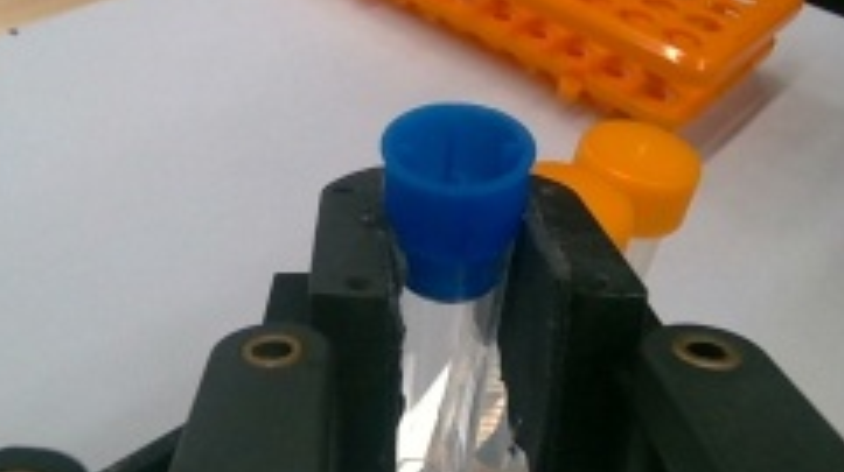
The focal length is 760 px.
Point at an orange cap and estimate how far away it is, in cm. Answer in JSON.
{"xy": [639, 159], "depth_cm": 12.6}
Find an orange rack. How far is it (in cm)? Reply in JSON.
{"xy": [625, 12], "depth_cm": 34.6}
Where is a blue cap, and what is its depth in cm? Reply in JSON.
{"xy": [432, 218], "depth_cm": 8.8}
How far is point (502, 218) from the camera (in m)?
0.09
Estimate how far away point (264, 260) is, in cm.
27.7
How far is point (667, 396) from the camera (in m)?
0.07
